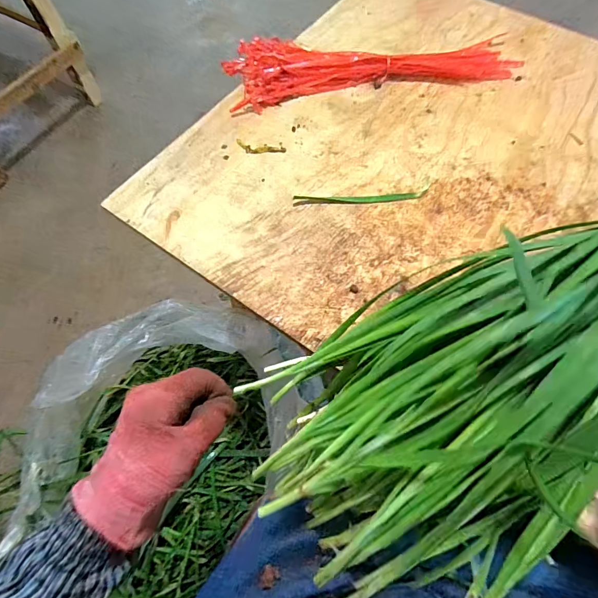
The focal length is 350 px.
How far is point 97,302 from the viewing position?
0.89 meters

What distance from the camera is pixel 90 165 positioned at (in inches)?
45.39

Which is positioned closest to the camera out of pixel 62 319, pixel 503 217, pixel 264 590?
pixel 264 590

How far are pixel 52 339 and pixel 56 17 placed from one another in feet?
2.82

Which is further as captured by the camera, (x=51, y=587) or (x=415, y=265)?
(x=415, y=265)

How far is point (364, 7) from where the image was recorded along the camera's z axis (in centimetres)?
52.6

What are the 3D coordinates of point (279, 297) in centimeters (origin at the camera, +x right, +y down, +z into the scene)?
(-1.9, -0.2, 33.4)

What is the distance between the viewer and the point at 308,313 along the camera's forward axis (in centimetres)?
32.7

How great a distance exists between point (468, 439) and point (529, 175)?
1.096 ft

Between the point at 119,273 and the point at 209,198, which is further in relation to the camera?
the point at 119,273

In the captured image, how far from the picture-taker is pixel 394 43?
19.28 inches

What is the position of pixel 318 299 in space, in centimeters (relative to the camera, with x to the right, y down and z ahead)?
(1.9, 0.0, 33.3)

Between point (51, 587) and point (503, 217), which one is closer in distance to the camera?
point (51, 587)

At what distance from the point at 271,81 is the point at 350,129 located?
11.8 centimetres

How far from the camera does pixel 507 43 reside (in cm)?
49.0

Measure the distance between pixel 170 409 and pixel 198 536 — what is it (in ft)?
1.57

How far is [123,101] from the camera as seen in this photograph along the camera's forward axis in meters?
1.14

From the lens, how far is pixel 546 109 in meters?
0.44

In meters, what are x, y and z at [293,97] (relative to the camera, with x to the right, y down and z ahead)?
(-0.007, -0.254, 0.443)

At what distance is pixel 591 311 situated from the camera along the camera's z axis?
197 mm

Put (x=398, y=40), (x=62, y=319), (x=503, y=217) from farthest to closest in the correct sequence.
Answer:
(x=62, y=319) → (x=398, y=40) → (x=503, y=217)

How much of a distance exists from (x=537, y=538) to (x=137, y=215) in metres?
0.42

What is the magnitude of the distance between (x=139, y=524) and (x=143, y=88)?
4.334 ft
